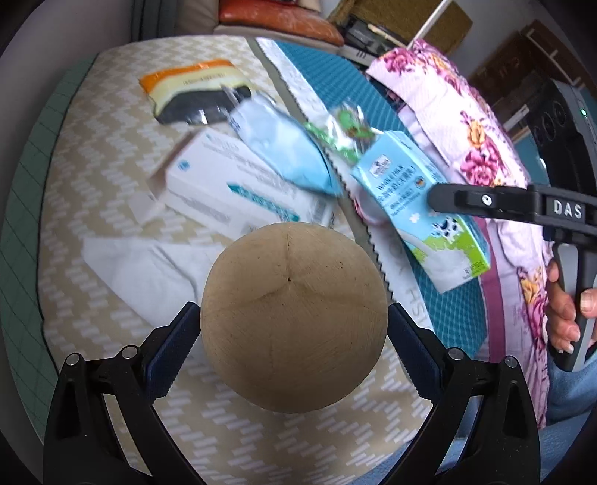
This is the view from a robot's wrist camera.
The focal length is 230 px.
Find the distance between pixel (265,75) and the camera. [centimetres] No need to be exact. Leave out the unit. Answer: 26
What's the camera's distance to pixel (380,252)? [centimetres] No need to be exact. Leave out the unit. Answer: 21
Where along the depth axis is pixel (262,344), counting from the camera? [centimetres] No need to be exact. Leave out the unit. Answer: 8
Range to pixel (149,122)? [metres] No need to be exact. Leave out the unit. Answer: 0.17
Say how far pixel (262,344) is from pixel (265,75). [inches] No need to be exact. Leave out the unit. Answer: 13
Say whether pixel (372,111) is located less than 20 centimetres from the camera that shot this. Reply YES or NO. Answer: NO.
